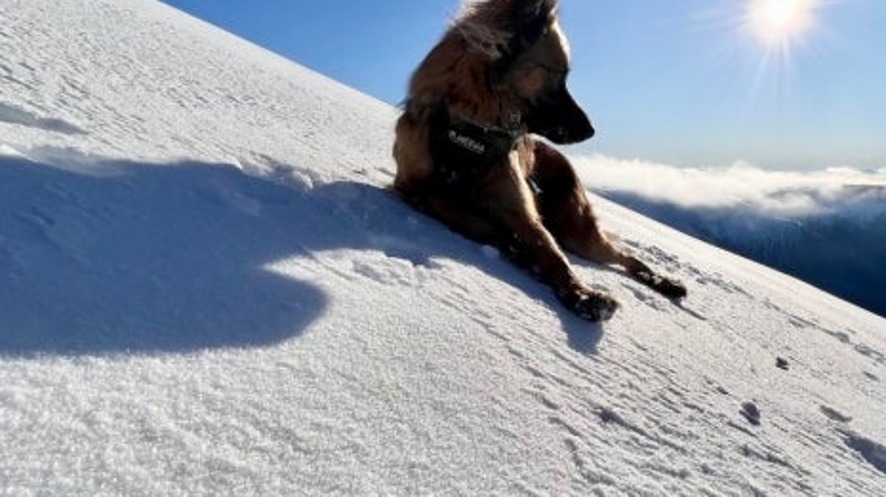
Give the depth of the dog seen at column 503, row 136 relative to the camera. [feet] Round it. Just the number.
5
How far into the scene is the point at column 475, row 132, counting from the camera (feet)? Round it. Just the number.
5
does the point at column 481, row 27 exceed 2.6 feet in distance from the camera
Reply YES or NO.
YES
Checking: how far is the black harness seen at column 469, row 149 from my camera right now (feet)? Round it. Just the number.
4
